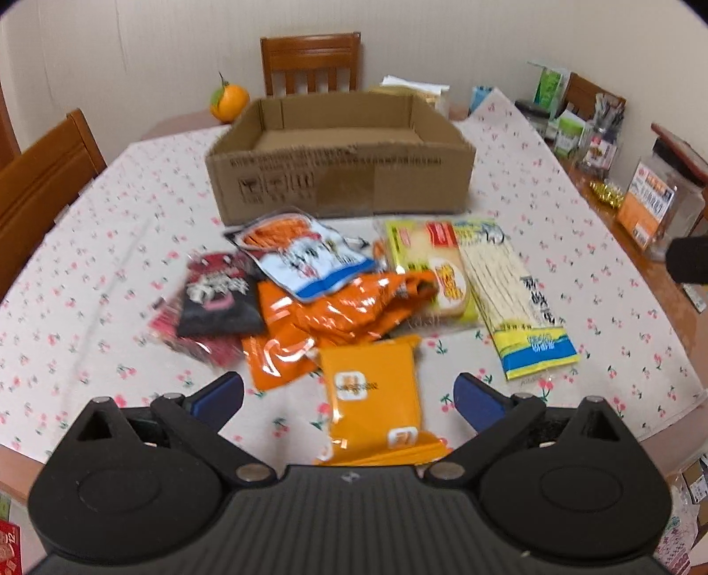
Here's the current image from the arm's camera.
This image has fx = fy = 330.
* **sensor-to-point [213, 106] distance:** 51 cm
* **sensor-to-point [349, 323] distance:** 20 cm
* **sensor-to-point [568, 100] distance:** 108 cm
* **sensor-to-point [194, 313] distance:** 19 cm
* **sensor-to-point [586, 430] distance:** 7 cm
